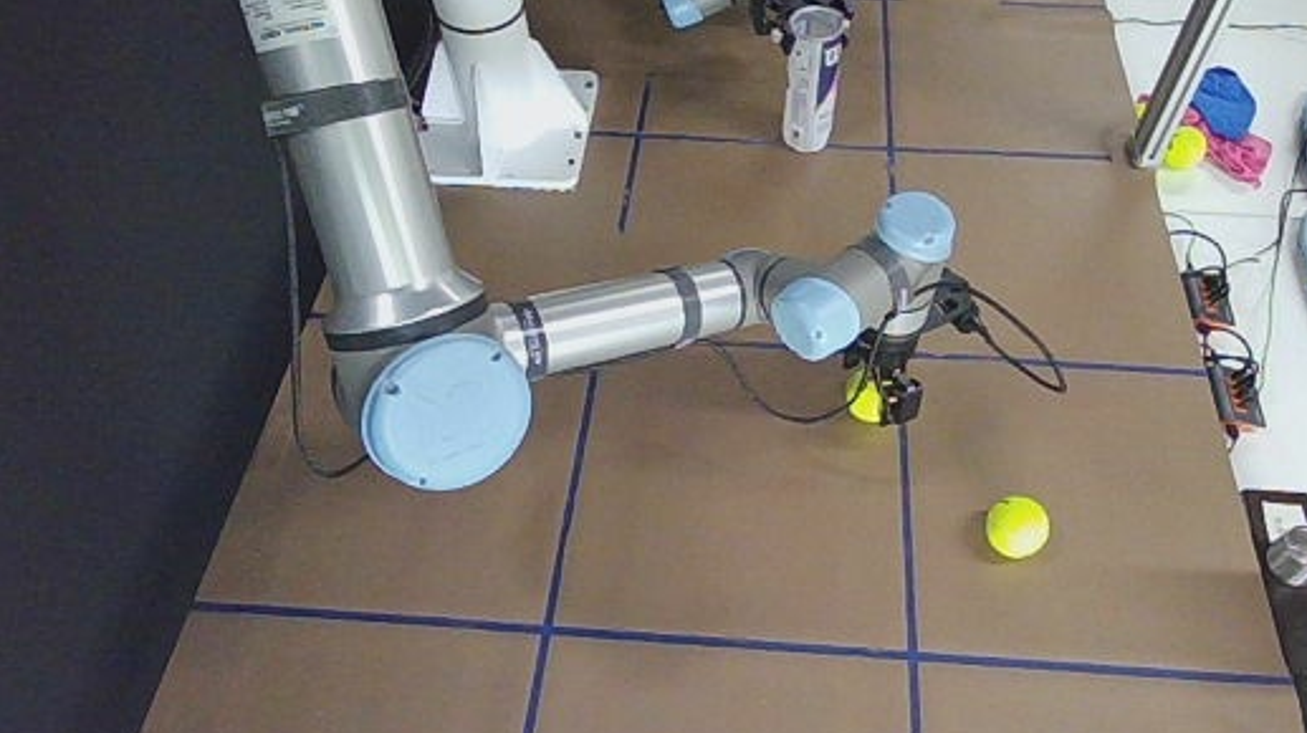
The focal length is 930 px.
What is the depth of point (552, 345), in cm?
84.8
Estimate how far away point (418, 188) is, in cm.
63.5
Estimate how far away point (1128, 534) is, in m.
1.085
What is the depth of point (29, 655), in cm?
91.8
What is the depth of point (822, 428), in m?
1.168
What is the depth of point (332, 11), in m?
0.582
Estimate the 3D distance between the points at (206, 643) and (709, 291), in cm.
66.7
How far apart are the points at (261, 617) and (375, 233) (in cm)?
60.7
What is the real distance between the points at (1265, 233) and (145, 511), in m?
1.647
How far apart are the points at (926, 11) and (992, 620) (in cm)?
113.4
